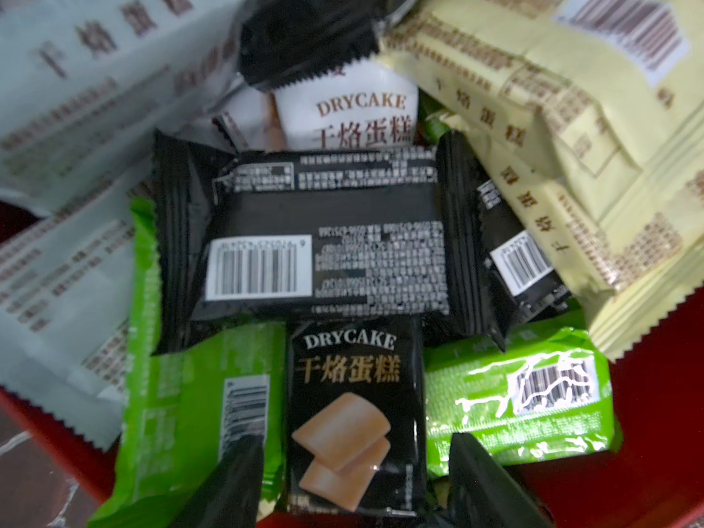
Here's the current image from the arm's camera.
Range to the spot at (x=68, y=175)? 7.1 cm
The spot at (x=174, y=495) is how far from the camera? 8.4 cm
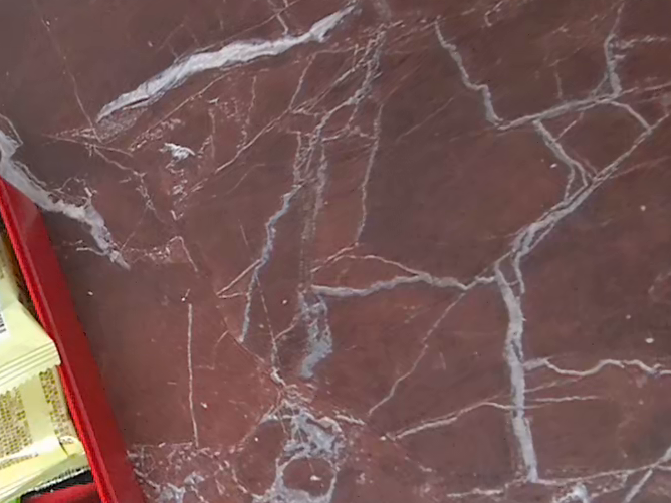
Range to the spot at (x=39, y=2)? 33.8 cm
The spot at (x=154, y=322) is how far from the camera? 31.8 cm
